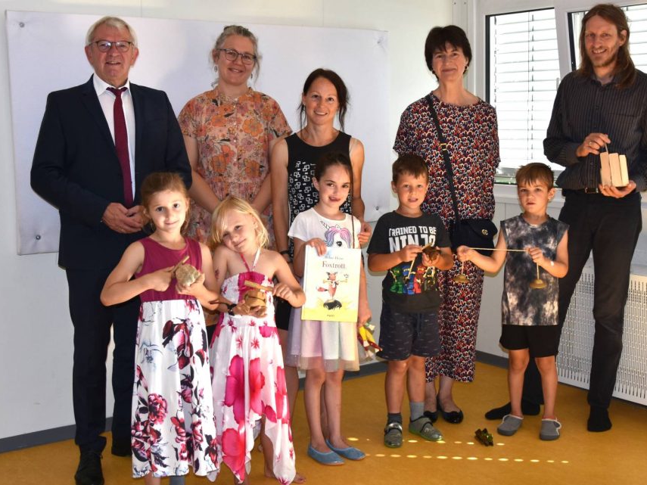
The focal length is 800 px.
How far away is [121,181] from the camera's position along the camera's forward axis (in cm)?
327

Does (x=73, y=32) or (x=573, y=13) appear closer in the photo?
(x=73, y=32)

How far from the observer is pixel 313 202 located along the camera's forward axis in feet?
11.4

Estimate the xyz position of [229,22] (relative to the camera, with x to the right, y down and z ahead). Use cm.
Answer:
(-48, -112, 411)

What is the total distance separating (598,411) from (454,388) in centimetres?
87

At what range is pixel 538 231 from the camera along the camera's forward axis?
3603 millimetres

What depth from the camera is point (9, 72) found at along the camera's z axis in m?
3.56

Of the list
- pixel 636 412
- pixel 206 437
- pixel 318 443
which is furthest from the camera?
pixel 636 412

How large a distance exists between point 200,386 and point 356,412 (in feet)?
4.67

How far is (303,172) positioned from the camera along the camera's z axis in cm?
343

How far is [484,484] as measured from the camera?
3.23 metres

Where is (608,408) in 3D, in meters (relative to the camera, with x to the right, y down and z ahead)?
(1.50, 0.88, 4.17)

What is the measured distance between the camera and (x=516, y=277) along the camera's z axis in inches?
143

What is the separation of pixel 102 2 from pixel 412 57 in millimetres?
1960

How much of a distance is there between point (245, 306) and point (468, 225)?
128cm

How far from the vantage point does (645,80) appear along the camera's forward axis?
3.63 m

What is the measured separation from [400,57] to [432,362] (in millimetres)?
1973

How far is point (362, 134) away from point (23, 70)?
1905 mm

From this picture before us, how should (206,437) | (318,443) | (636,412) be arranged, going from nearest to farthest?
(206,437) → (318,443) → (636,412)

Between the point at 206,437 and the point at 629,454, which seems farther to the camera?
the point at 629,454

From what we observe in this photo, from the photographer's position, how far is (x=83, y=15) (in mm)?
3687

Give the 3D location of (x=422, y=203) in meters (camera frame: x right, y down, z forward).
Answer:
(0.47, -0.18, 3.78)
